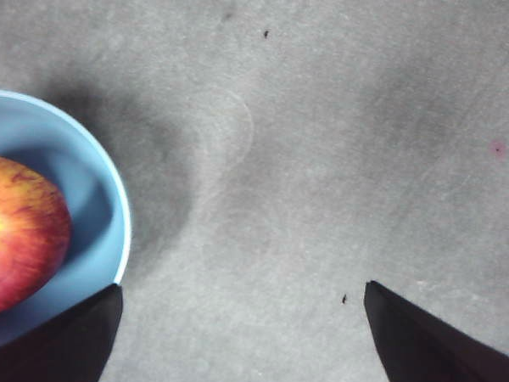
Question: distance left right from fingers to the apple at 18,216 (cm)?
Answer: 9.5 to the left

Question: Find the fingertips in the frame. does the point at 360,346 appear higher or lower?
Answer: lower

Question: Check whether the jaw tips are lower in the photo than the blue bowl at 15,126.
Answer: yes

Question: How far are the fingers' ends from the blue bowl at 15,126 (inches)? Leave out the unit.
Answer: 6.1

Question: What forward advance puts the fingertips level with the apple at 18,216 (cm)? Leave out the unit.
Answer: 4.4

